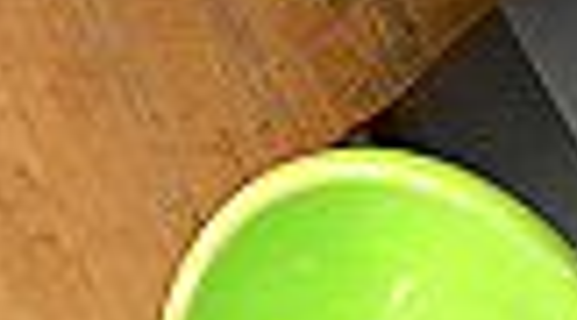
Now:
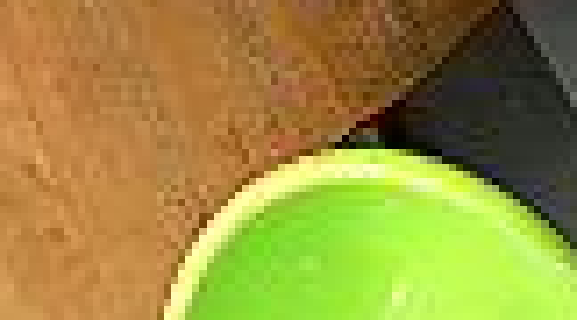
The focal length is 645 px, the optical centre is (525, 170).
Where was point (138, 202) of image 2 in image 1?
[131, 206]
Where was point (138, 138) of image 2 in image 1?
[131, 141]
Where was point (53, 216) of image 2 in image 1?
[45, 220]
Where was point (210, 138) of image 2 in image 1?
[203, 143]
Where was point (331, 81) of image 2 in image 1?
[324, 87]
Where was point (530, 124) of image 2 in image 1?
[520, 131]
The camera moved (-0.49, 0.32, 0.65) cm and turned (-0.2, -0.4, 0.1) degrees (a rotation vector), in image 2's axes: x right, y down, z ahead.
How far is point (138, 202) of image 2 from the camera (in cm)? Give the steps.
Same point in image 1: (131, 206)
Lens distortion: small
Without the rotation = (131, 206) rotated by (0.2, 0.4, -0.1) degrees = (137, 204)
Disparity in y = 204 − 202 = 2 px, too small to triangulate
Depth ≈ 130.4 cm
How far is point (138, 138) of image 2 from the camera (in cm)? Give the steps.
Same point in image 1: (131, 141)
Lens distortion: small
Without the rotation = (131, 141) rotated by (0.2, 0.4, -0.1) degrees = (137, 140)
Disparity in y = 140 − 138 = 2 px, too small to triangulate
Depth ≈ 127.1 cm
